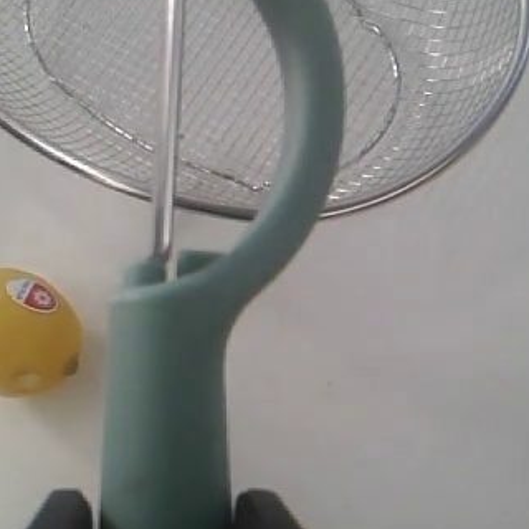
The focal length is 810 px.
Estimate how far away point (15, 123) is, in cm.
35.6
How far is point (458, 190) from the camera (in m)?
0.38
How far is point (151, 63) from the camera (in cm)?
42.8
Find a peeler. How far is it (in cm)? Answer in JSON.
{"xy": [171, 480], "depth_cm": 10.9}
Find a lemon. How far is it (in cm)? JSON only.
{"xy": [10, 329], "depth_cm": 33.6}
